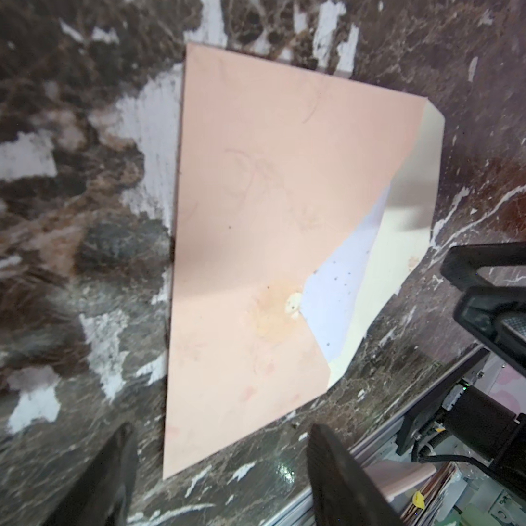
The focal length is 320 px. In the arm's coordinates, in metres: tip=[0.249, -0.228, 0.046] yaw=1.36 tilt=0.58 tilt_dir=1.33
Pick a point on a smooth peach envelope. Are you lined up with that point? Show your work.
Smooth peach envelope: at (296, 144)
Spot straight below the gripper: (163, 359)
Offset right in the image ≈ 0.057 m
Offset up in the image ≈ 0.068 m
Image right, in the arm's axes = (cos(yaw), sin(yaw)) = (cos(1.36), sin(1.36)) = (0.209, 0.978)
Image up, in the arm's axes = (-sin(yaw), cos(yaw)) = (-0.978, 0.209)
Move = offset right × image right + offset up × image up = 0.057 × (0.209, 0.978) + 0.068 × (-0.978, 0.209) = (-0.055, 0.070) m
New position = tip + move = (0.249, -0.228) + (-0.055, 0.070) = (0.194, -0.158) m
Distance to move = √((-0.055)² + 0.070²) = 0.089 m
Lined up (within 0.02 m)? 0.089 ≥ 0.02, so no
